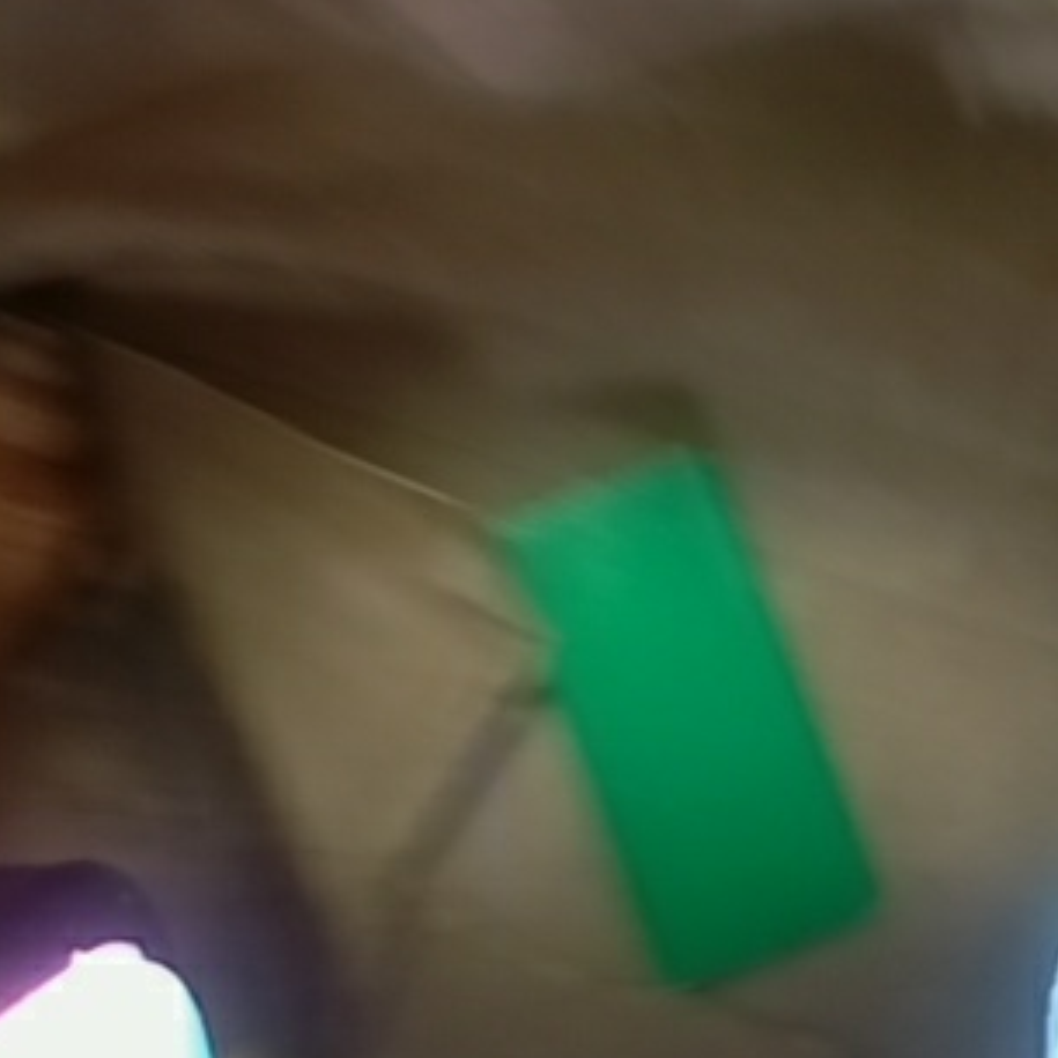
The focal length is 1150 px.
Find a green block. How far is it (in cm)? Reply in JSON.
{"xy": [761, 848], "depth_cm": 14.5}
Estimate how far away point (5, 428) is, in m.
0.138
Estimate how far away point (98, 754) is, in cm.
14.7
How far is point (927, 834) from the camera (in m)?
0.148
